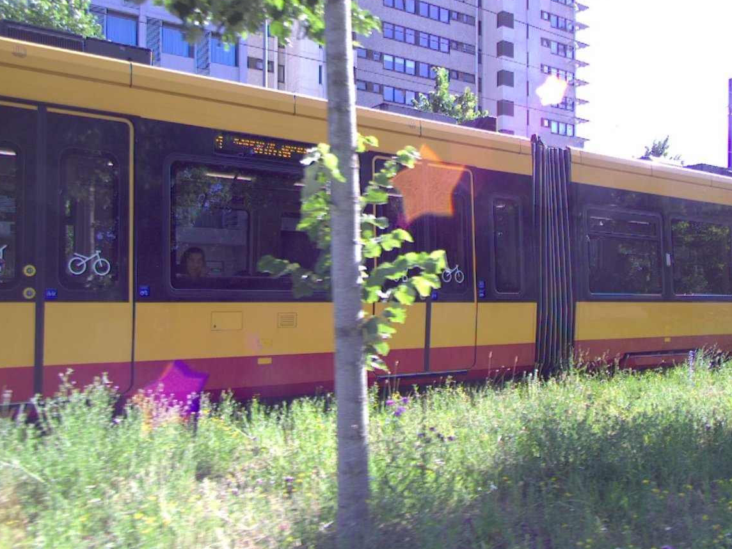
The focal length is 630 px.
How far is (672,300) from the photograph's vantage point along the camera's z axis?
1022cm

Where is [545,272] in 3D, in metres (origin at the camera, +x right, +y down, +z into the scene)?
(2.34, -0.02, 8.43)

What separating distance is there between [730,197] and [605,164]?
11.1 ft

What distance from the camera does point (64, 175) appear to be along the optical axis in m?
5.15

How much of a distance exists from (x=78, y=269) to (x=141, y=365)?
3.21 feet

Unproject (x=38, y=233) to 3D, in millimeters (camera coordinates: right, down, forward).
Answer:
(-2699, -328, 5044)

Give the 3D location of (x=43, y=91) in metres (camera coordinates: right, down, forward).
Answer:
(-2.71, -1.47, 5.14)

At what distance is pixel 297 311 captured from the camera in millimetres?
6387

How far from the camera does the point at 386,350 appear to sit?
10.5ft

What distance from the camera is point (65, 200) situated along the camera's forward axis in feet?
16.9

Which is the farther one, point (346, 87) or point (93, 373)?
point (93, 373)

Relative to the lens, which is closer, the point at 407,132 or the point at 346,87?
the point at 346,87

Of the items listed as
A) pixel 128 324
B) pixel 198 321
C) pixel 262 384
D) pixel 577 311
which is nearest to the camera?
pixel 128 324

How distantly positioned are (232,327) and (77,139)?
83.5 inches

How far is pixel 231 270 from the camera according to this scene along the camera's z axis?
6.14 metres

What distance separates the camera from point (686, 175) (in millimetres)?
10604

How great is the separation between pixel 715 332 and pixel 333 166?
10.1 metres

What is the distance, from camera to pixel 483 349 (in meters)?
7.91

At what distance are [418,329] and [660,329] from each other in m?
4.82

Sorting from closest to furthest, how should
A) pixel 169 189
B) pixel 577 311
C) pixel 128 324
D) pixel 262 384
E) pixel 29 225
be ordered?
pixel 29 225 < pixel 128 324 < pixel 262 384 < pixel 169 189 < pixel 577 311

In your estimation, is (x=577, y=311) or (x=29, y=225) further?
(x=577, y=311)

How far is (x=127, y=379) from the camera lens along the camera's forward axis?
214 inches

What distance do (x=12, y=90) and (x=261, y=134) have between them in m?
2.24
